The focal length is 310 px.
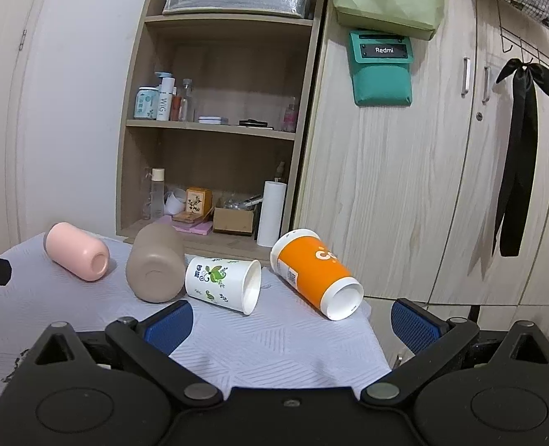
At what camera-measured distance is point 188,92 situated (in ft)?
3.020

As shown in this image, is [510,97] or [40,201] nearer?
[510,97]

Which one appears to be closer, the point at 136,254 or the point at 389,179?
the point at 136,254

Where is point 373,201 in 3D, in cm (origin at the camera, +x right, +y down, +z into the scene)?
(22.7, -5.1, 68.2)

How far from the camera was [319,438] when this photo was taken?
1.70 inches

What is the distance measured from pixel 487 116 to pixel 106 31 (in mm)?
1415

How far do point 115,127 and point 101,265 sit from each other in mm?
937

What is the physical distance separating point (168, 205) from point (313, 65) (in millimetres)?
625

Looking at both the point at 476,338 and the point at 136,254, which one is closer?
the point at 476,338

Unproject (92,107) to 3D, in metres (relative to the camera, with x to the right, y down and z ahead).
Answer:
(-0.772, -0.487, 1.068)

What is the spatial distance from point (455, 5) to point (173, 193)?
3.382ft

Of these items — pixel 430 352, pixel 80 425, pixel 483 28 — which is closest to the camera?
pixel 80 425

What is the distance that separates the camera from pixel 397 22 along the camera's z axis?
1.605ft

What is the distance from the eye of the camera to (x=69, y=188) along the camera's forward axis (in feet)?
3.812

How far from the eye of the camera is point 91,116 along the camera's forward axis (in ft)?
3.534

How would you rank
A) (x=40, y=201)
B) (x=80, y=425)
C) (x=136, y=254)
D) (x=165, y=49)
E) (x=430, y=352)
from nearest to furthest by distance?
(x=80, y=425), (x=430, y=352), (x=136, y=254), (x=165, y=49), (x=40, y=201)

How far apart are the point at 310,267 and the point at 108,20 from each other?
133.3 centimetres

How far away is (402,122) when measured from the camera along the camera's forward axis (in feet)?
2.070

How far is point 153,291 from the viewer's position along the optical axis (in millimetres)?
342

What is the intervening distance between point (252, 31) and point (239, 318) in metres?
0.767

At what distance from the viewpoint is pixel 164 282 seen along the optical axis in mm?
344

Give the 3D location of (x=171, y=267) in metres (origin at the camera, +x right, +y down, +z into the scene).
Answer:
(-0.121, 0.052, 0.344)

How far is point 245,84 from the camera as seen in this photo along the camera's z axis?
959 mm
